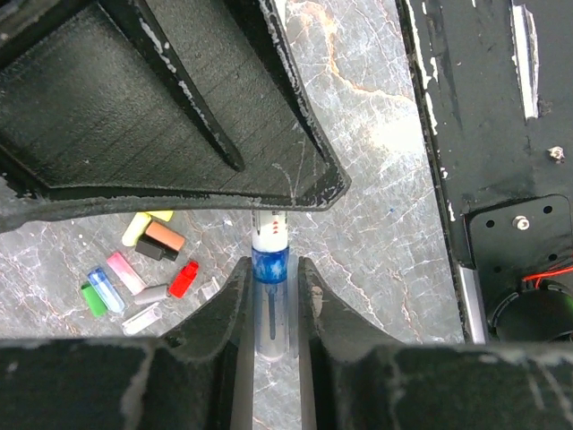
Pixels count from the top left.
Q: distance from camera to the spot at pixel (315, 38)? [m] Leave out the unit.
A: 0.260
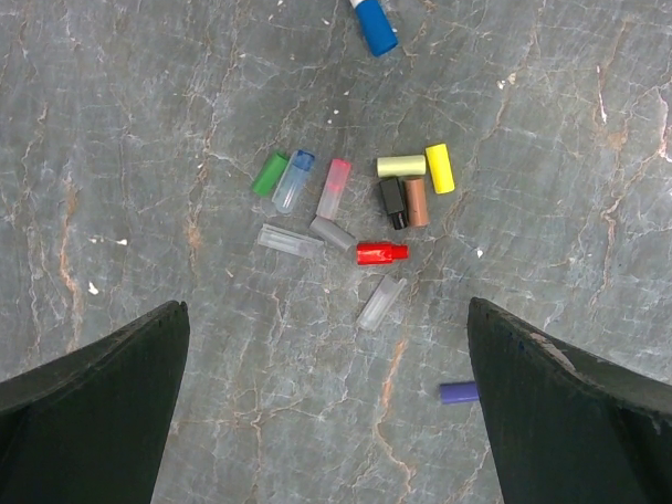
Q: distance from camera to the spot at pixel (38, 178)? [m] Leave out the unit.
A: 0.354
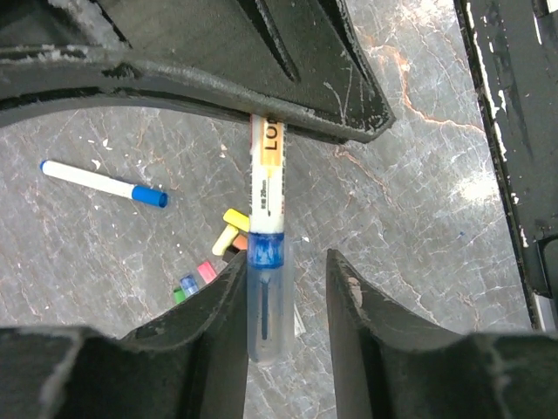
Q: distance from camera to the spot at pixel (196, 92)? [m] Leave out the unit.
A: 0.096
